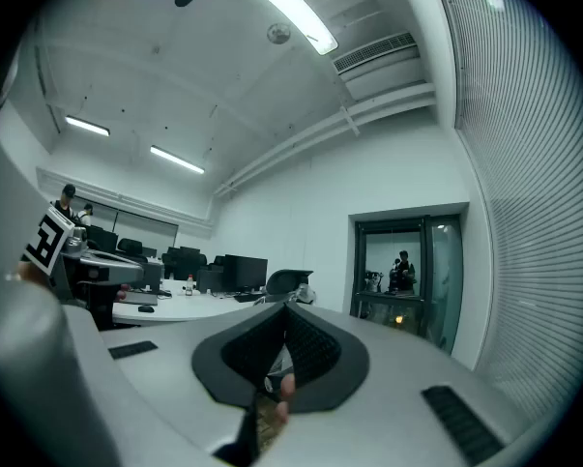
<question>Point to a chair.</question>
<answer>(287, 277)</answer>
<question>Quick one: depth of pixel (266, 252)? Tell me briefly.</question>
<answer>7.5 ft.</answer>
